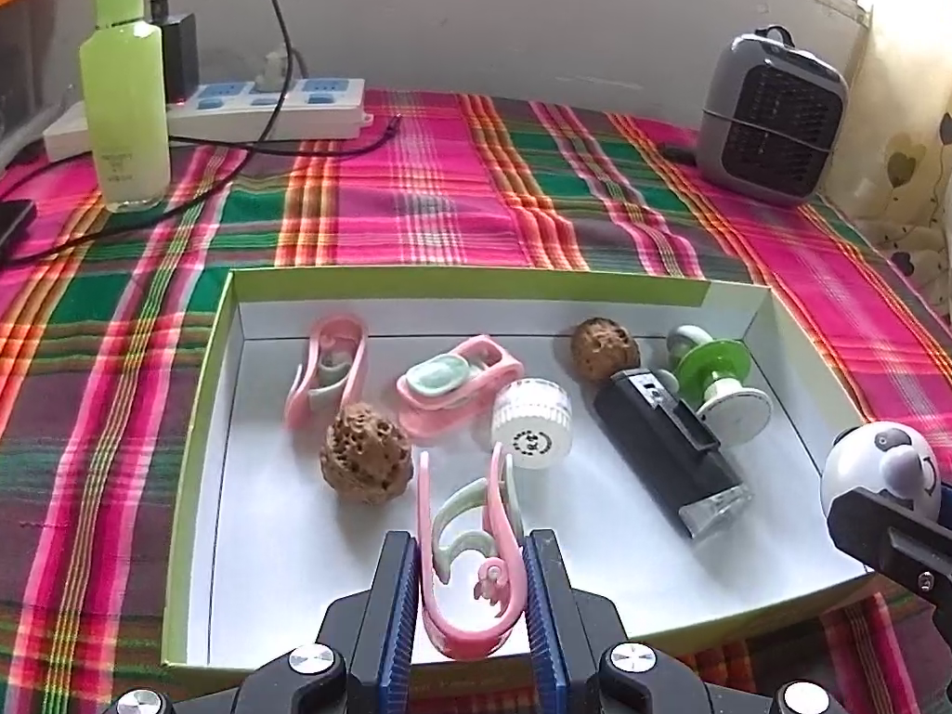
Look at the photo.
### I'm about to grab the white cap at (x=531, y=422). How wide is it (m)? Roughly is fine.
~0.03 m

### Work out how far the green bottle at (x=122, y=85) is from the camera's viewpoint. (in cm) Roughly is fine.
~23 cm

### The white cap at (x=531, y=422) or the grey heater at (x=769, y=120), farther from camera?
the grey heater

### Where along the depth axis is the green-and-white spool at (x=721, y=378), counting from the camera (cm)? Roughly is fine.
~21 cm

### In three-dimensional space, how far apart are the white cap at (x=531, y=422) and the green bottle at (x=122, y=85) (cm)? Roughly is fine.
~28 cm

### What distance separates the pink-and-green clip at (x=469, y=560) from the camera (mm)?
~118 mm

